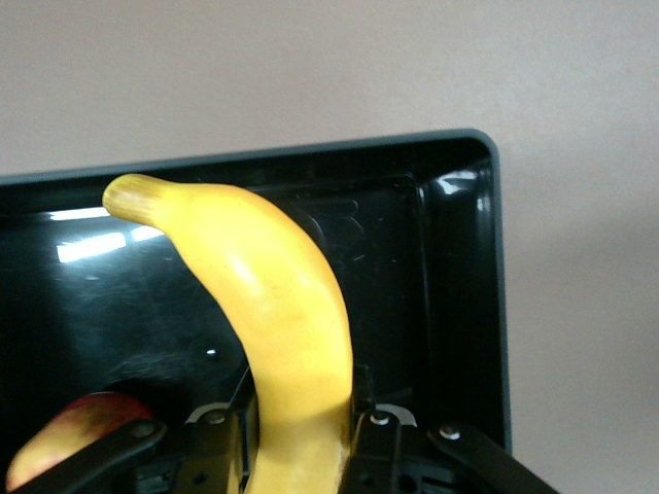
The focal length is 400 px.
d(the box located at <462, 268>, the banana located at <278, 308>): 131 mm
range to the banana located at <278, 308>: 130 mm
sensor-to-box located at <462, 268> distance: 224 mm
